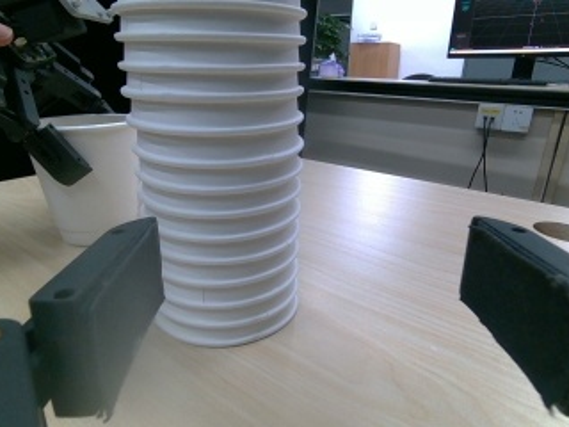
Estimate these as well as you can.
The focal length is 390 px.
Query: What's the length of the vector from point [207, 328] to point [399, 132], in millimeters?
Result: ~1557 millimeters.
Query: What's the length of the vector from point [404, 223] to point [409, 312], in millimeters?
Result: ~147 millimeters.
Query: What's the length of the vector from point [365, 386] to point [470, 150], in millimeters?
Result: ~1489 millimeters.
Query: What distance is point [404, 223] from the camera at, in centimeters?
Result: ~36.0 centimeters.
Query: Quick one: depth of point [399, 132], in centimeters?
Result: ~160.7 centimeters.
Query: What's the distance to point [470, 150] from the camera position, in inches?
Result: ~57.7 inches.
